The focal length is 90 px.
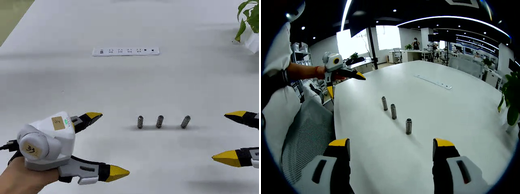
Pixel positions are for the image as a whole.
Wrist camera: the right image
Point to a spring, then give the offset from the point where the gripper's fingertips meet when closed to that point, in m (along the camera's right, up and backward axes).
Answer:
(408, 126), offset (0.040, -0.006, -0.085)

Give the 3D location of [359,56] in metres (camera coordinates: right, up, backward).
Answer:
(-1.679, 2.345, -3.849)

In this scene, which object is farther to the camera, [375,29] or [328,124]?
[375,29]

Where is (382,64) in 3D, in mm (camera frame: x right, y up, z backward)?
(-563, 2100, -4663)

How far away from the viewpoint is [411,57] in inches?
142.16

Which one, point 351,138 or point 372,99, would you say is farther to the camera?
point 372,99

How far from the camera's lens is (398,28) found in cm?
406.9

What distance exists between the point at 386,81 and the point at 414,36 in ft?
21.156

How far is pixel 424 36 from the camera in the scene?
4.234 m

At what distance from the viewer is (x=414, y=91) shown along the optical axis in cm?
41.7

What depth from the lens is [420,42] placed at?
5.260m

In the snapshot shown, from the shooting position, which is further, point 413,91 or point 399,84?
point 399,84

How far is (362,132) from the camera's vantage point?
0.835ft

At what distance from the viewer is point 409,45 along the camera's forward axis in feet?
12.103

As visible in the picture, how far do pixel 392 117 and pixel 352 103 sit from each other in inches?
9.22

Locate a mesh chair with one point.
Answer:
(306, 129)

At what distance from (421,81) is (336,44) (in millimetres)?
4628

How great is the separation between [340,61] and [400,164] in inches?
15.56

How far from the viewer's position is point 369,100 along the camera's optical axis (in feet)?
1.310
